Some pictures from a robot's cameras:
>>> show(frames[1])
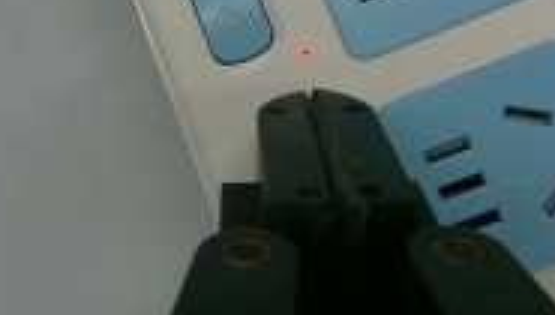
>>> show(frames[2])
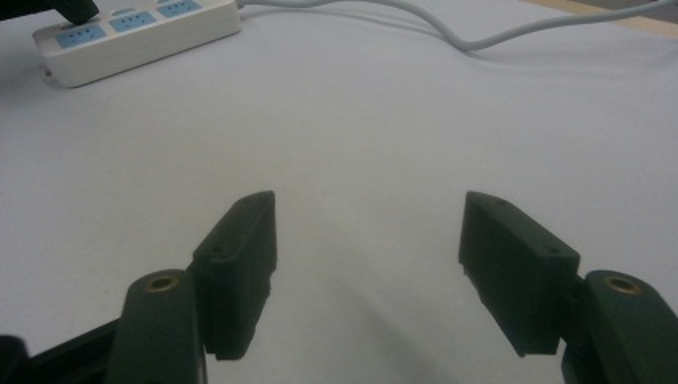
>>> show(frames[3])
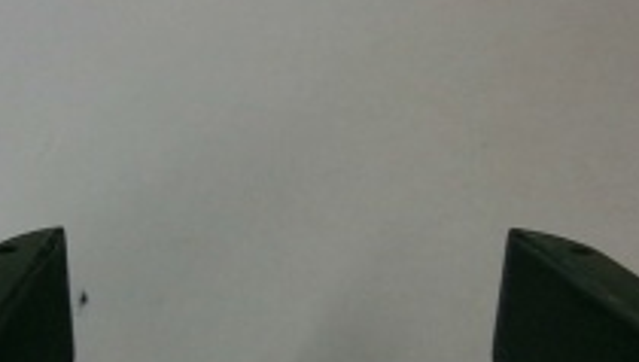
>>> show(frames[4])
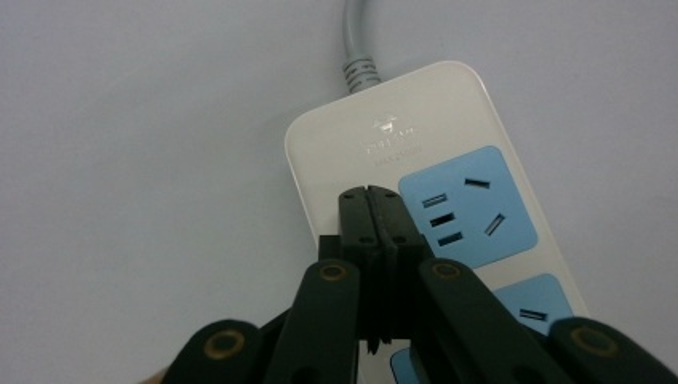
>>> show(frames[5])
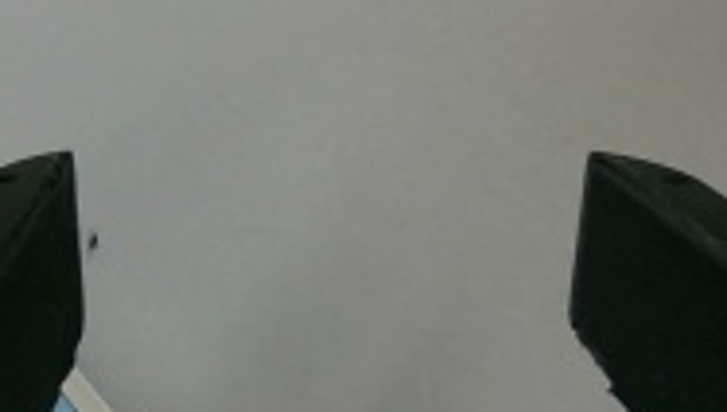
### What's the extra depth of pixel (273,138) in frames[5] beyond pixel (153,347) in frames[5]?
~3.5 cm

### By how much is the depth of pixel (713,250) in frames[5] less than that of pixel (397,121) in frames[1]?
3.2 cm

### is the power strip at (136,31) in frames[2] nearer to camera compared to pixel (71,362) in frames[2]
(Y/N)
N

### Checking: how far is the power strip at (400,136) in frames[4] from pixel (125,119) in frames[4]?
~12.8 cm

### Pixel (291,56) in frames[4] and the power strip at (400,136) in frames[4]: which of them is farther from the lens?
Pixel (291,56) in frames[4]

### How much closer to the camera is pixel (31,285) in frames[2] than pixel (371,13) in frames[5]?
8.9 cm

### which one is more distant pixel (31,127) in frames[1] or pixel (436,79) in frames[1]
Pixel (31,127) in frames[1]

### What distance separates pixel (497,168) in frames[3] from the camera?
~19.3 cm

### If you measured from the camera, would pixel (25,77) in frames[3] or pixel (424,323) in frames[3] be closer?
Pixel (424,323) in frames[3]

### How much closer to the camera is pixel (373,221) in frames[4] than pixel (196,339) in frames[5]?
10.9 cm

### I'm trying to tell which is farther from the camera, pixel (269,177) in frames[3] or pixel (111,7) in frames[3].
Pixel (111,7) in frames[3]

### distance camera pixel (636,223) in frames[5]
~9.3 cm

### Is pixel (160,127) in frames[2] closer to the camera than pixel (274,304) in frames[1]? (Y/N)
N

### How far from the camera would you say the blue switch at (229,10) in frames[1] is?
~11.4 cm

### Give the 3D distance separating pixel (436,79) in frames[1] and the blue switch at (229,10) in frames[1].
~3.8 cm

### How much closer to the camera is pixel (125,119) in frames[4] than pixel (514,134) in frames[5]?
7.7 cm

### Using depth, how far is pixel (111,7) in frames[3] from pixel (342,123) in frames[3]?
~9.8 cm

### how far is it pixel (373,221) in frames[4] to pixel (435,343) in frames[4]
~3.0 cm

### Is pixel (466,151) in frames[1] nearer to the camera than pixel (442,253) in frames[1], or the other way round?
Pixel (442,253) in frames[1]

